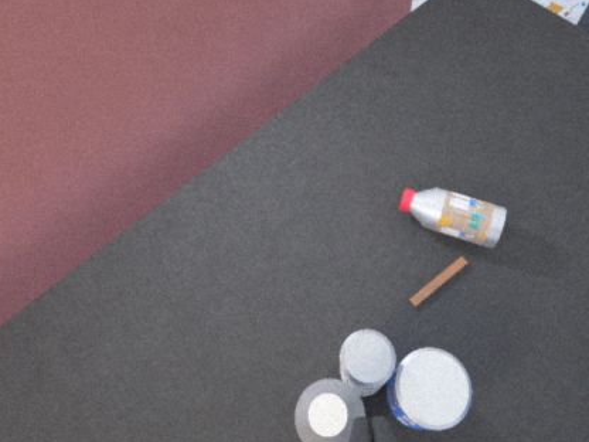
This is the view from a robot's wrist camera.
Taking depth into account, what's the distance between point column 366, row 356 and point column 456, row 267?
Approx. 222 millimetres.

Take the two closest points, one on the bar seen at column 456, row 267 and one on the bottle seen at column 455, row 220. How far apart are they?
Approx. 22 millimetres.

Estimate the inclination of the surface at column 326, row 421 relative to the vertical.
Approx. 90 degrees.

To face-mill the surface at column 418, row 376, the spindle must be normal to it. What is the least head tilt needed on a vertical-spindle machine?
Approx. 0 degrees.

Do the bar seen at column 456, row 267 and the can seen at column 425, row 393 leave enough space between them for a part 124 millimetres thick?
No.

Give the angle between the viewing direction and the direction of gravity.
Approx. 25 degrees.

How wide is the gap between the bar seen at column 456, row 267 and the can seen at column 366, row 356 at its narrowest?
Approx. 77 millimetres.

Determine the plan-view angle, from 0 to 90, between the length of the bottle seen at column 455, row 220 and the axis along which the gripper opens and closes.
Approx. 22 degrees.

